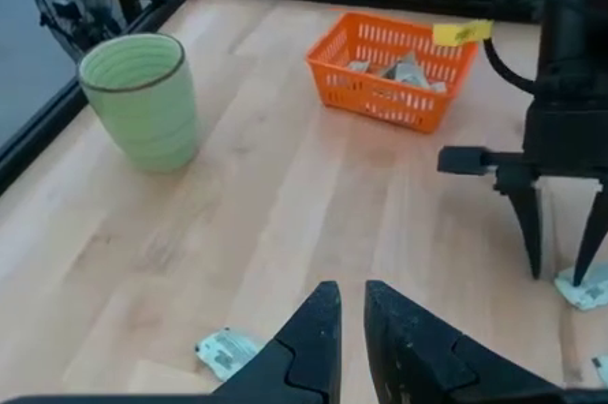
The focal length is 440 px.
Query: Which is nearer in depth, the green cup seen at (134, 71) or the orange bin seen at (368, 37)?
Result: The green cup is nearer.
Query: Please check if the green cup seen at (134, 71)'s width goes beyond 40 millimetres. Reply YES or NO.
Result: YES
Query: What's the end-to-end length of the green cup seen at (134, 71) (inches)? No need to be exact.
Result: Somewhere around 5 inches.
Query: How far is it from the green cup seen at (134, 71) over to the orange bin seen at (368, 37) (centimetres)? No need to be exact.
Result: Estimated: 26 centimetres.
